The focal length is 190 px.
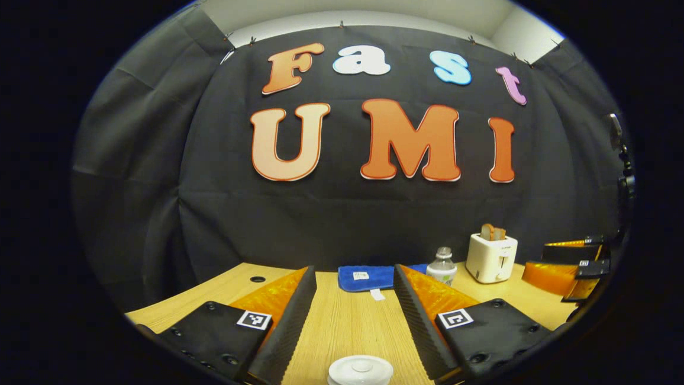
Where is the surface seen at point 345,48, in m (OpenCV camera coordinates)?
(0.002, -0.738, 0.621)

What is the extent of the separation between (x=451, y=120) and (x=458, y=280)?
64.9cm

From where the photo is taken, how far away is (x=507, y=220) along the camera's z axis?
53.7cm

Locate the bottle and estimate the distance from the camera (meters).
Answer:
[443, 266], 0.281 meters

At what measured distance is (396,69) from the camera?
23.49 inches

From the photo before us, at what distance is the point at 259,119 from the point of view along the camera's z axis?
0.650 meters

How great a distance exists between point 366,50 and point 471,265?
1089mm

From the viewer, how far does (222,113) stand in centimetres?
62.9

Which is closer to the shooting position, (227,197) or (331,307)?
(331,307)

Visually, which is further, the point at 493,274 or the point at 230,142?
the point at 230,142

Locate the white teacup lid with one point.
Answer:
[361,373]

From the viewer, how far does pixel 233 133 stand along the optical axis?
0.654 meters

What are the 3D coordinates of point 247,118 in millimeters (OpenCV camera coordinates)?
(-400, -346, 663)

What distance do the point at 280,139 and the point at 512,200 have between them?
38.35 inches

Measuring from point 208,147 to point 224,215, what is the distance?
0.319 metres

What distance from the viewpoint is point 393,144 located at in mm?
607

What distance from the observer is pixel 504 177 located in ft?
1.773

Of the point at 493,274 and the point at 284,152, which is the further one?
the point at 284,152

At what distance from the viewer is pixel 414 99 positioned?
0.593 m
